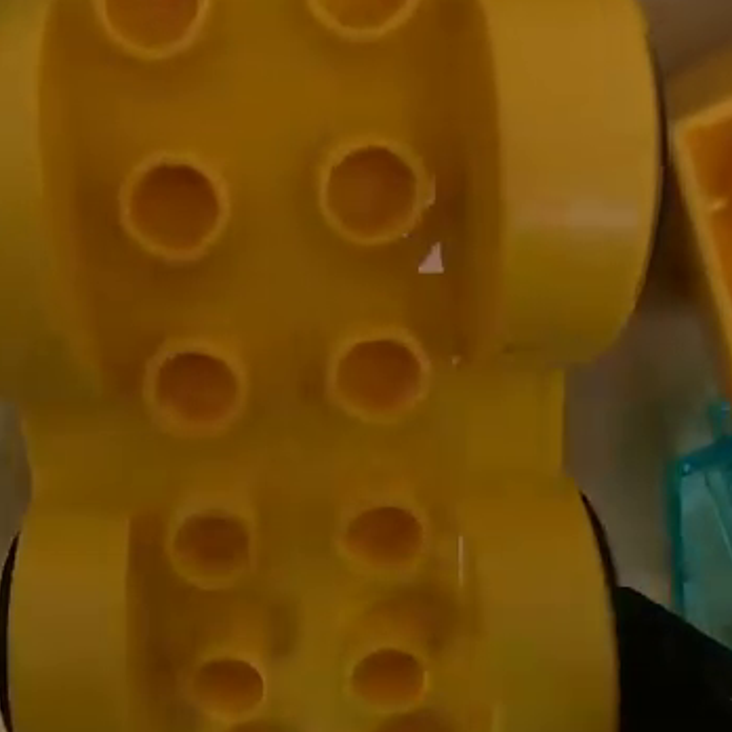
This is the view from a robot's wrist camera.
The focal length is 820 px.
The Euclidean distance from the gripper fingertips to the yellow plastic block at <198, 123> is 2.3 in.
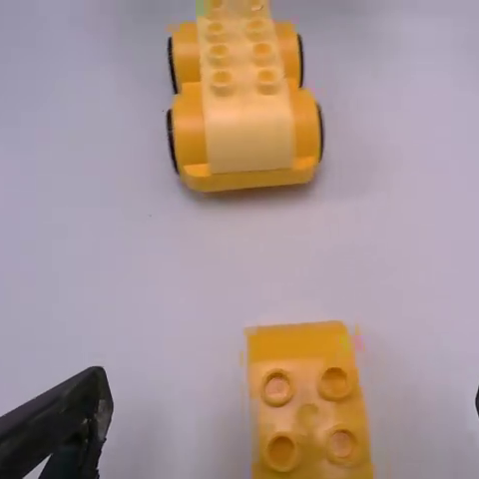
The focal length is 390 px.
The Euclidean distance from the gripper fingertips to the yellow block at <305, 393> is 0.4 in.
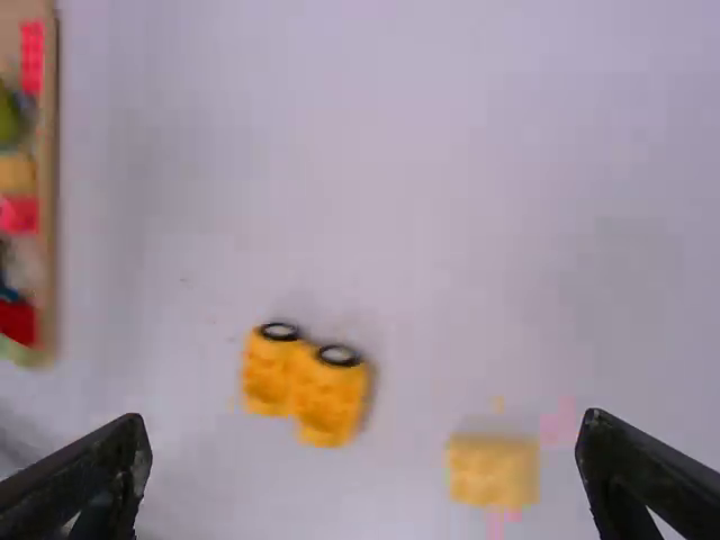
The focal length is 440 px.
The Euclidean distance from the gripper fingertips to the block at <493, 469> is 7.5 in.
